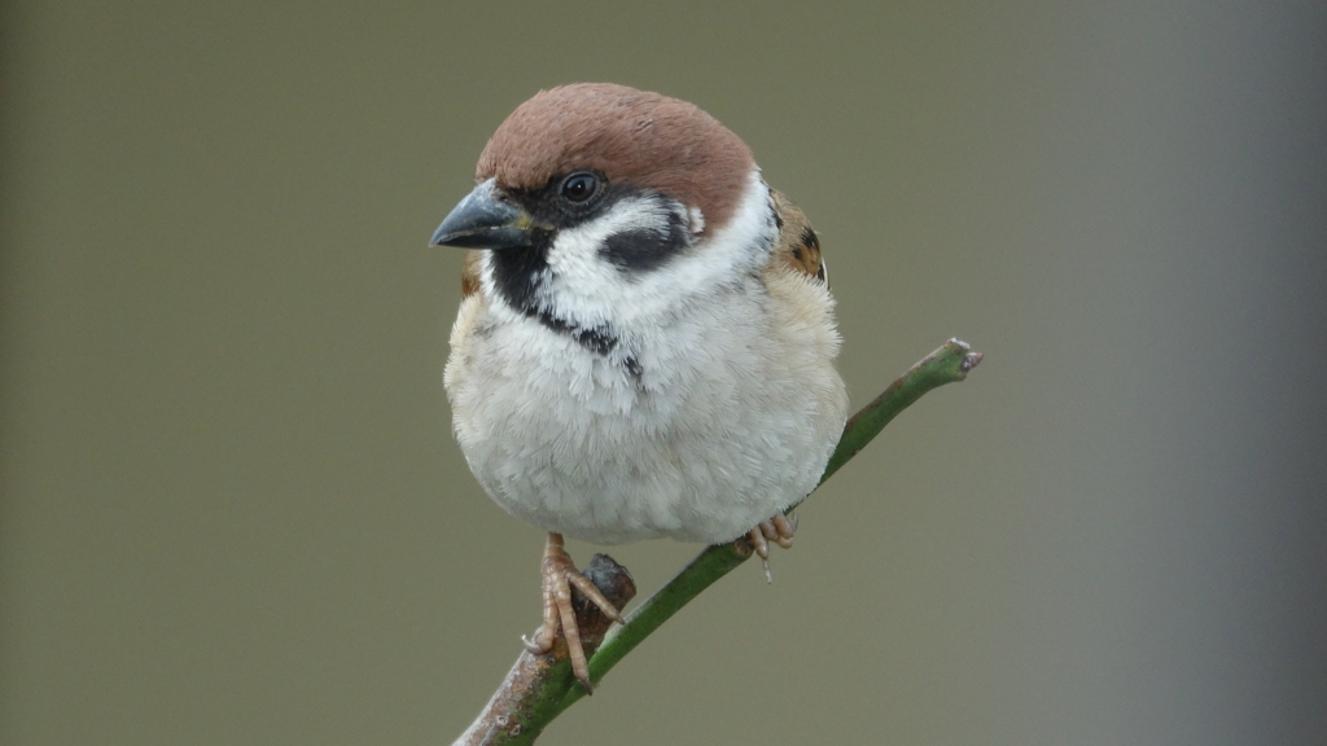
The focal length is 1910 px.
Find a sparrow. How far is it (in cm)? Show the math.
Pixel: (638, 333)
Endpoints: (590, 689), (600, 84)
Span in the image = √((600 - 590)² + (689 - 84)²) = 605 px
Actual span ≈ 7.8 cm
Distance = focal length × actual span / span in the image = 1910 × 7.8 / 605 = 24.6 cm
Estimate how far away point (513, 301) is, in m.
0.249
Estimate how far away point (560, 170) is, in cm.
23.6
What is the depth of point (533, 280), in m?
0.245
